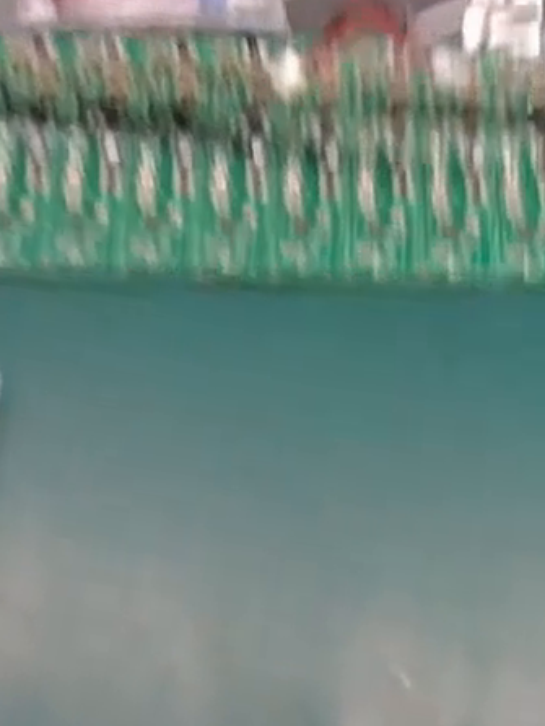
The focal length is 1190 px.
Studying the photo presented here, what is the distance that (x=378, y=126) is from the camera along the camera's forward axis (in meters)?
0.360

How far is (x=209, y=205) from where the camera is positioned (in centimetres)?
35.3

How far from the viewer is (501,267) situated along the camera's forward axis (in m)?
0.346

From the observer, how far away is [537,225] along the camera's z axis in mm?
350

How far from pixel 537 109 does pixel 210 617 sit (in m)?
0.179

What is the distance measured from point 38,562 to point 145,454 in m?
0.038

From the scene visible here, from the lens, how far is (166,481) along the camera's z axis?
1.027 feet

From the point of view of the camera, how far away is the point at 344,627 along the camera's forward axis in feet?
1.004

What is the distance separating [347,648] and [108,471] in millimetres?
75

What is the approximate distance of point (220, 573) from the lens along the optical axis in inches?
12.10

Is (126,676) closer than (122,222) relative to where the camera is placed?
Yes

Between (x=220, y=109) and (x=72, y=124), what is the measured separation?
1.79 inches

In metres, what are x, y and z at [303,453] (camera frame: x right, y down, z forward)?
(0.008, 0.024, 0.319)

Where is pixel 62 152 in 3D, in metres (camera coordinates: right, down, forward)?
(-0.064, -0.064, 0.358)

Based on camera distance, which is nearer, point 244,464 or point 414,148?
point 244,464

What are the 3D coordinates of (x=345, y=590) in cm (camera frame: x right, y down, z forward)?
(1.9, 5.7, 30.9)

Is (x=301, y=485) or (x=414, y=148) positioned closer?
(x=301, y=485)

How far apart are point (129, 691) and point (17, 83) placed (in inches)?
7.16

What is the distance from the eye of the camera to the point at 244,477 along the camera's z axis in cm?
31.6

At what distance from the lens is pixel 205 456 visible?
1.040 ft

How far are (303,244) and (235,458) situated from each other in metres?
0.070
